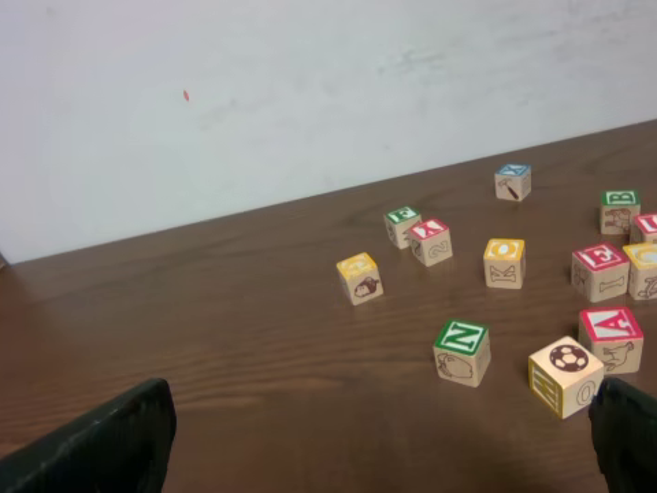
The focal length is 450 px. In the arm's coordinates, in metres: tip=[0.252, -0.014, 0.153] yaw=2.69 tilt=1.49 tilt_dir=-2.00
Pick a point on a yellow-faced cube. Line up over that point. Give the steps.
Yellow-faced cube: at (357, 269)
Going straight down, the gripper lands: below the image
Error right in the image ~ -0.044 m
Error up in the image ~ 0.256 m
Image right, in the arm's axes = (cos(yaw), sin(yaw)) = (cos(2.69), sin(2.69)) = (-0.900, 0.436)
Image up, in the arm's axes = (-sin(yaw), cos(yaw)) = (-0.436, -0.900)
Move = error right * image right + error up * image up = -0.044 * (-0.900, 0.436) + 0.256 * (-0.436, -0.900) = (-0.072, -0.250) m
Target = tip + move = (0.252, -0.014) + (-0.072, -0.250) = (0.180, -0.264) m
Distance to move = sqrt((-0.072)**2 + (-0.250)**2) = 0.260 m
Lined up already (within 0.02 m)? 0.260 >= 0.02, so no
